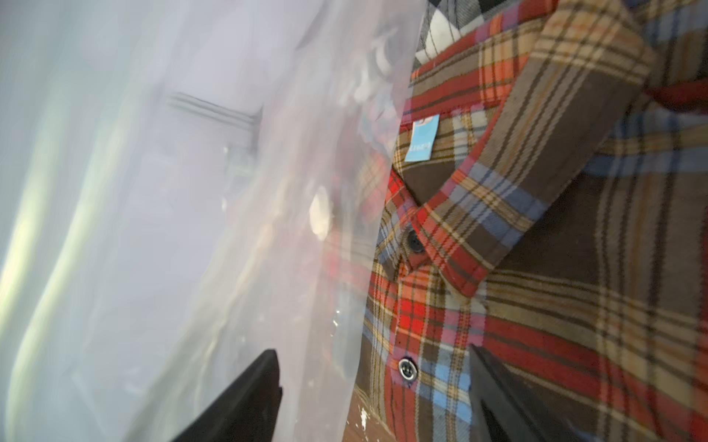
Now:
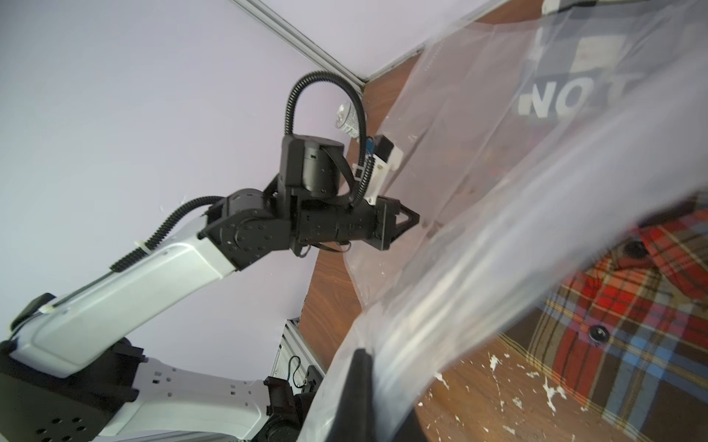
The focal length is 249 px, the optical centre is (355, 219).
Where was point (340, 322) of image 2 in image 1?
hidden
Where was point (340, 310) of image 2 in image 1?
hidden
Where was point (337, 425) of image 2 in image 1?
on the gripper
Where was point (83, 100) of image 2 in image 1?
out of view
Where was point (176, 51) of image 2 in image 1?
out of view
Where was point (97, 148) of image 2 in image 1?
out of view
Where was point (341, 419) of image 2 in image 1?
on the gripper
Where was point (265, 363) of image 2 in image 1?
out of view
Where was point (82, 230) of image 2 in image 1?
out of view
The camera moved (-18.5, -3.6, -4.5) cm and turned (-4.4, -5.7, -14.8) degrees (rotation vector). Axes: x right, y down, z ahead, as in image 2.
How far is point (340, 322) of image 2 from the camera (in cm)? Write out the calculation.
Same point in image 1: hidden, so can't triangulate
Estimated depth ≈ 55.4 cm
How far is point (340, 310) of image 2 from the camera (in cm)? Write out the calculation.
Same point in image 1: hidden, so can't triangulate
Estimated depth ≈ 56.6 cm
